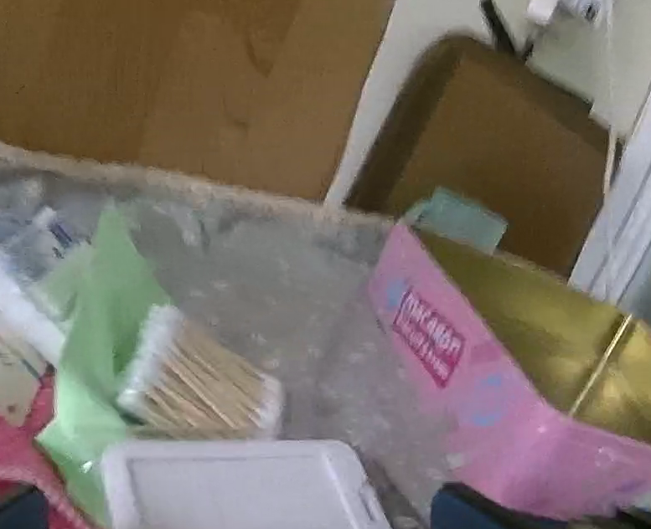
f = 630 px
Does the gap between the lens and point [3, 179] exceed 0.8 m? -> no
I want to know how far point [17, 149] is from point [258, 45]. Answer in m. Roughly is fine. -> 0.20 m
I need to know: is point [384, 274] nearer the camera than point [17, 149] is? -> no
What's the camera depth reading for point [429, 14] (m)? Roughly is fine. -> 0.53 m
